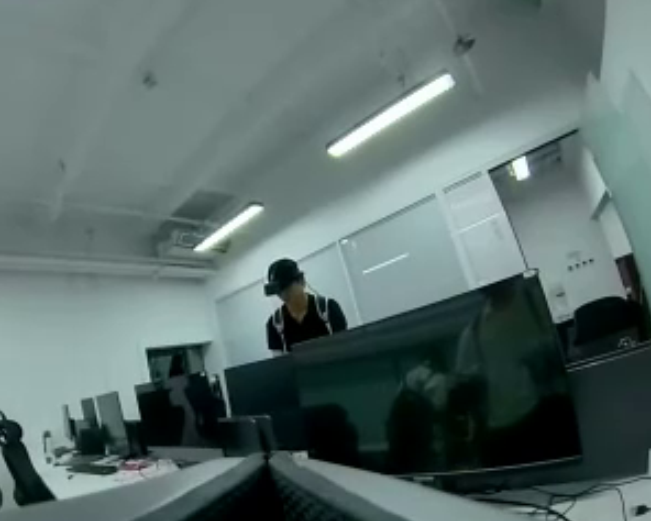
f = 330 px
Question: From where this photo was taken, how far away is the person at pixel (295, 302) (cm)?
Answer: The camera is 177 cm from the person at pixel (295, 302).

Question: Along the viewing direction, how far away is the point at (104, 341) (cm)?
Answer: Maybe 346 cm.

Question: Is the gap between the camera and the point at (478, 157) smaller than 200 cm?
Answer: no

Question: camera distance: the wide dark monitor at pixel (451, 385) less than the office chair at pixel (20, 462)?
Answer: yes

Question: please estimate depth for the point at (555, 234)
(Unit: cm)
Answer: 279 cm or so.

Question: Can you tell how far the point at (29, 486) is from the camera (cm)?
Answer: About 115 cm from the camera.

